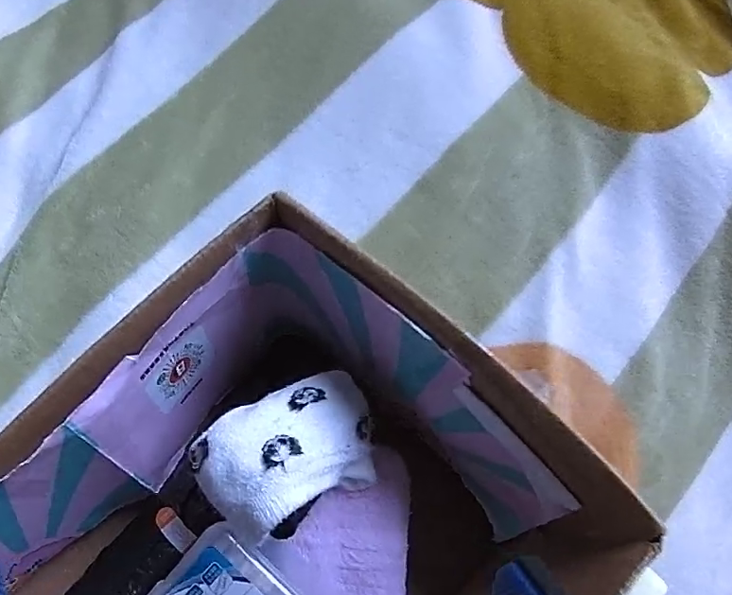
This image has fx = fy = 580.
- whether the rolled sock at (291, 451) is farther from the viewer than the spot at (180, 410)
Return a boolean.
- false
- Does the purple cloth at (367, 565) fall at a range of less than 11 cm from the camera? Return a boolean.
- false
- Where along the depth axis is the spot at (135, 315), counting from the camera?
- roughly 16.1 cm
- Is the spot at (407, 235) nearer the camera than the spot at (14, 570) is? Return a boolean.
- false
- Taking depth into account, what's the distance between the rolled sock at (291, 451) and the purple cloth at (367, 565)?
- roughly 5.7 cm
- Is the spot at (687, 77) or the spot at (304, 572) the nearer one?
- the spot at (304, 572)
